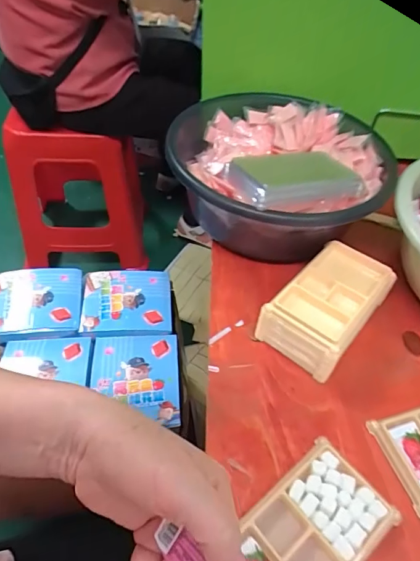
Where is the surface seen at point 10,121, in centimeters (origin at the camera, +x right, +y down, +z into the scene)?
(-49.0, -38.8, 100.1)

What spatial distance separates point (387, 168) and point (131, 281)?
1.645ft

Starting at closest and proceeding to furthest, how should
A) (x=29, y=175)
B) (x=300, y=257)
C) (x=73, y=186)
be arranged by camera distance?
(x=300, y=257) < (x=29, y=175) < (x=73, y=186)

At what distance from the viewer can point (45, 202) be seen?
1.554 meters

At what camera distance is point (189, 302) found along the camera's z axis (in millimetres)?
1311

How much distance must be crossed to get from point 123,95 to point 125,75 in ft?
0.227

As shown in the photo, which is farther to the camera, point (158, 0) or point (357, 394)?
point (158, 0)

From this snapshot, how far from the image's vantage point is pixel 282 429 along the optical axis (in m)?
0.361

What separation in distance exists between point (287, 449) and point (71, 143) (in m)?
0.919

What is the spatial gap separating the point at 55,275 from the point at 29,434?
0.589 meters

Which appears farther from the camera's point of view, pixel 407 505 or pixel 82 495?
pixel 407 505

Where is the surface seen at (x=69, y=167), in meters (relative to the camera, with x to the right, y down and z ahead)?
(-0.487, -0.391, 1.414)

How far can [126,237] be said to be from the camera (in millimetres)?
1351

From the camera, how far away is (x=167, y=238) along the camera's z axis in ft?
4.825

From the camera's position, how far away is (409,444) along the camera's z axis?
13.73 inches

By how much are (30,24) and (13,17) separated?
1.82 inches

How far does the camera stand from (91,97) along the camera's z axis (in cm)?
93.8

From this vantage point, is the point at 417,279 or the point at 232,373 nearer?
the point at 232,373

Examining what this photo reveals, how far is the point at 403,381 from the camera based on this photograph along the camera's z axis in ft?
1.318

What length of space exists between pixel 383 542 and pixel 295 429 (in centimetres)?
10.2

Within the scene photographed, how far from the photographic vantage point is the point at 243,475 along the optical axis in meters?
0.333

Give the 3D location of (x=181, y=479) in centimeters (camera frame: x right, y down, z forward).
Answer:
(-1.4, 9.7, 19.7)

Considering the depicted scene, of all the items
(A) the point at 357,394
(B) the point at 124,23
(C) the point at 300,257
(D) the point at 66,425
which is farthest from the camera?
(B) the point at 124,23
